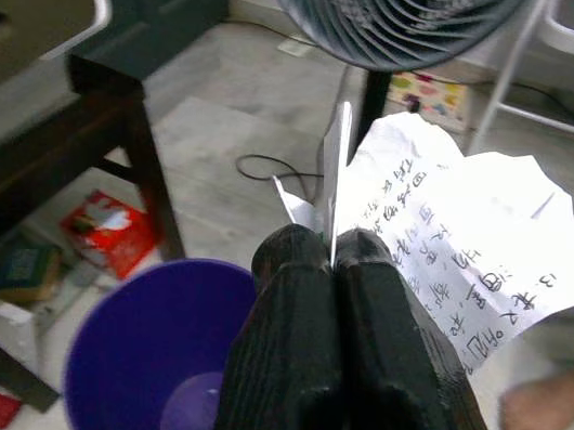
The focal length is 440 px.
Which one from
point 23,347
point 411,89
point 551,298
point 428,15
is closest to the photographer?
point 551,298

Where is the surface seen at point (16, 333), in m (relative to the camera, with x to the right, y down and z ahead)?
(-0.434, 0.190, 0.699)

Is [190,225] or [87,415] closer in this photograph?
[87,415]

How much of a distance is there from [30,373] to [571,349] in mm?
982

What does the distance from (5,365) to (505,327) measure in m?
0.720

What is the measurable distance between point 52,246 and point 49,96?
0.428 metres

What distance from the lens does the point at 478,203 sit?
108 mm

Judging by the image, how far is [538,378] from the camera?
82.4cm

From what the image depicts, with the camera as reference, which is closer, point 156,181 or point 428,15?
point 428,15

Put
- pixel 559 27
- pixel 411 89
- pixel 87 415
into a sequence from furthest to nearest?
1. pixel 411 89
2. pixel 559 27
3. pixel 87 415

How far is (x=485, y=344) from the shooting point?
0.334 feet

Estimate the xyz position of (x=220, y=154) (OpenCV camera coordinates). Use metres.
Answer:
(-0.177, -0.158, 1.166)

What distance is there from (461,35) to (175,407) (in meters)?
0.698

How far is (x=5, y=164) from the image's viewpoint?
0.514 metres

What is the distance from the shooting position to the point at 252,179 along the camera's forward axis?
1109mm

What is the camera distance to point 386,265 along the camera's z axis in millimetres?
76

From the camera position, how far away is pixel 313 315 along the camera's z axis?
62mm

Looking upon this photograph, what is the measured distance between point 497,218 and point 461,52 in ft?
1.104

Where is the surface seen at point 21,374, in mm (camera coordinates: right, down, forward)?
(-403, 241, 657)

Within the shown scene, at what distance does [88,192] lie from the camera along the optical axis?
1029 millimetres

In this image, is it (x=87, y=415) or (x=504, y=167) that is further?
(x=87, y=415)

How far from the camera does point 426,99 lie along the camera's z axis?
1.323m
